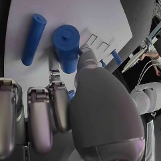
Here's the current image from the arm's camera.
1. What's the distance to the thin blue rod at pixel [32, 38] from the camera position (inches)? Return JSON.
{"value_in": 3.1}
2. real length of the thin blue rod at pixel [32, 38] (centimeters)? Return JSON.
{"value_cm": 4.9}
